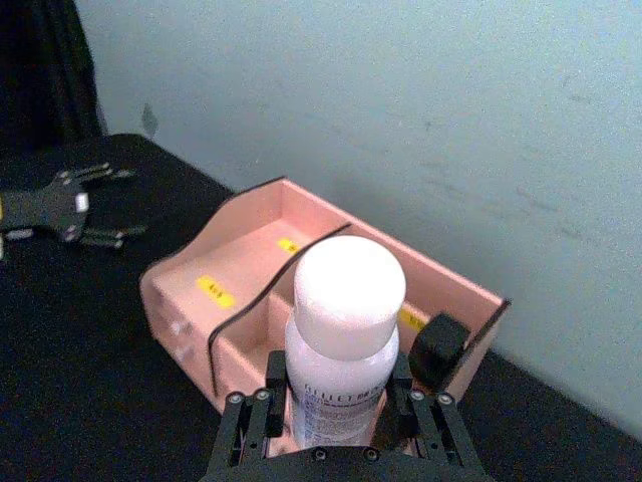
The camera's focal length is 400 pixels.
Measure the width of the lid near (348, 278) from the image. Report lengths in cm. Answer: approximately 3.2 centimeters
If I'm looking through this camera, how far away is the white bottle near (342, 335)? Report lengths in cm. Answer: approximately 11.4 centimeters
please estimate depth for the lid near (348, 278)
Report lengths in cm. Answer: approximately 11.5 centimeters
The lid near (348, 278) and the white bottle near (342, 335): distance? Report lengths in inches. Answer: approximately 0.7 inches
